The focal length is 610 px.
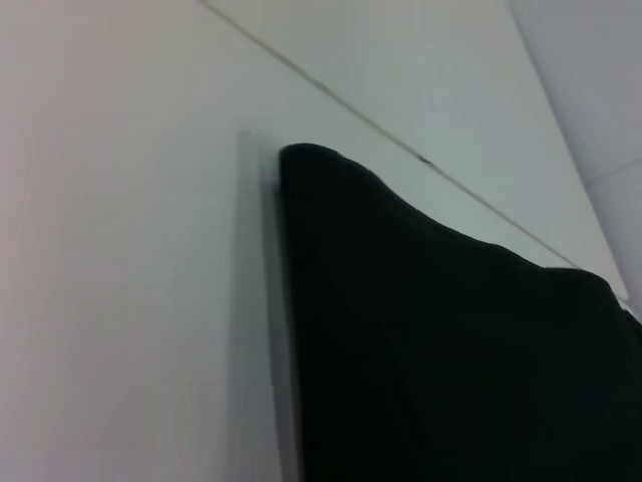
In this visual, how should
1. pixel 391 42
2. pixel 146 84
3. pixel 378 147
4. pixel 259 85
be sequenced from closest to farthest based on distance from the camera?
pixel 146 84, pixel 259 85, pixel 378 147, pixel 391 42

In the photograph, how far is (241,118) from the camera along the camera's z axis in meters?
0.261

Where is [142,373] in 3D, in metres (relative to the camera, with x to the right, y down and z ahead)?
(-0.047, 0.035, 0.169)

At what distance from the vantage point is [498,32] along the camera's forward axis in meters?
0.781

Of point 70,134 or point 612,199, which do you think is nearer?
point 70,134

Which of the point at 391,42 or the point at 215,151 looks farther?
the point at 391,42

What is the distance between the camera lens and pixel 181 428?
17.0cm

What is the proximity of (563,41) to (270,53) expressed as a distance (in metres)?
0.699

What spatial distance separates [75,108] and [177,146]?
0.127 feet

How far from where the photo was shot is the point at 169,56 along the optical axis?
0.791 feet

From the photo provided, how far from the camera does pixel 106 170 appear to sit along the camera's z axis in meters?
0.192

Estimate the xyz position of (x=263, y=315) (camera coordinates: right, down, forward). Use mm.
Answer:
(-18, 25, 216)

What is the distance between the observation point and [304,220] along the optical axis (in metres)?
0.259

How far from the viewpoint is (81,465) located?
0.476 feet

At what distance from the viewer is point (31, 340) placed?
150 millimetres

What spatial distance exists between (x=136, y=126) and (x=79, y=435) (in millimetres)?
106

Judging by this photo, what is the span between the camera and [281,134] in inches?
11.04

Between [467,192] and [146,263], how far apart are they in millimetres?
312

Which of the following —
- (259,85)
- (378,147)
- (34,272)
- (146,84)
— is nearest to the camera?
(34,272)

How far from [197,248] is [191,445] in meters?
0.065

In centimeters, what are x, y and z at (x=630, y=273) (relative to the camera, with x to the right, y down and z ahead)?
(38.6, 3.5, 75.4)

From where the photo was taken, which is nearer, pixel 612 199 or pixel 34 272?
pixel 34 272

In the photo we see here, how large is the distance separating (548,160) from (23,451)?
66.7 cm
